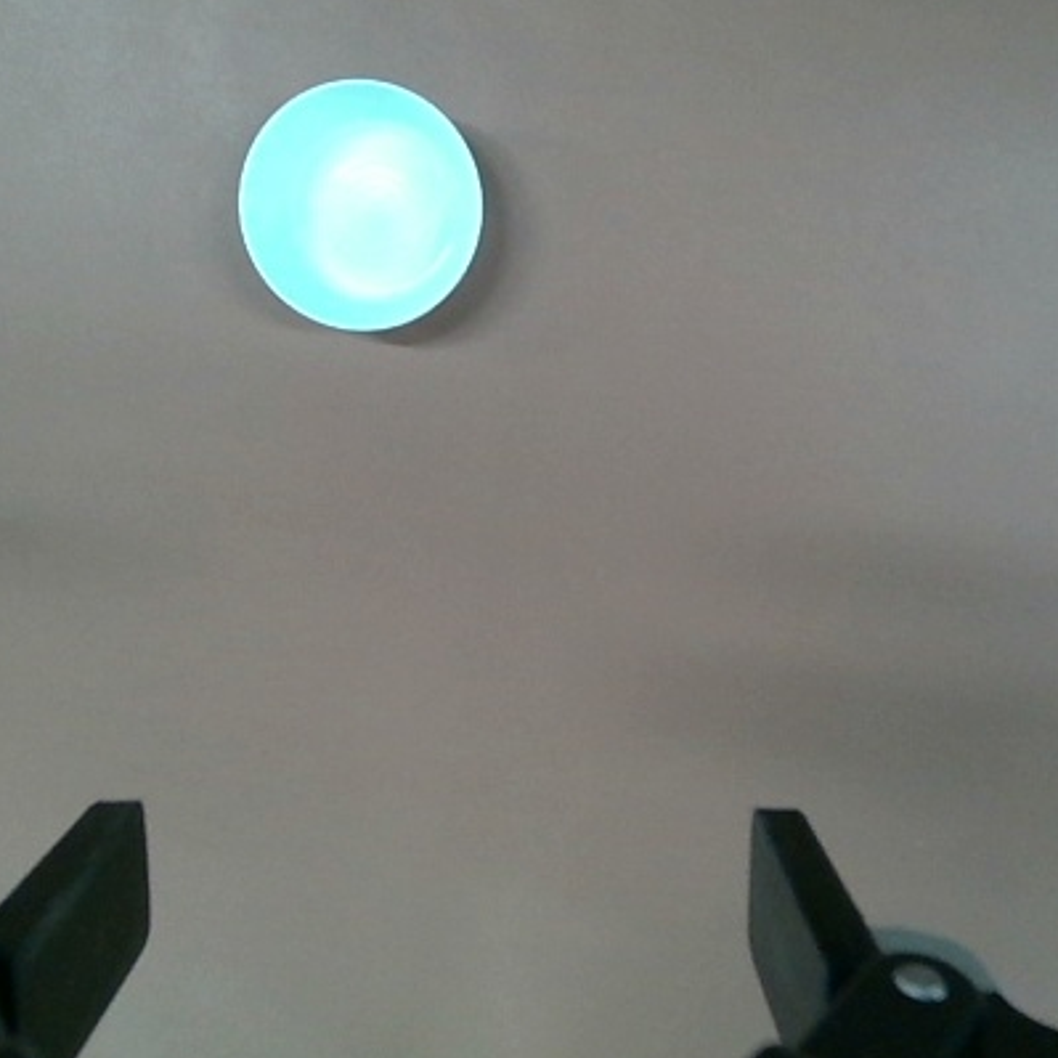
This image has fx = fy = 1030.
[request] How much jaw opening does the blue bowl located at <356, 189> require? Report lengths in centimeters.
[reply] 12.0 centimeters
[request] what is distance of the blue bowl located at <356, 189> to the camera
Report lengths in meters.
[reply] 0.538 meters
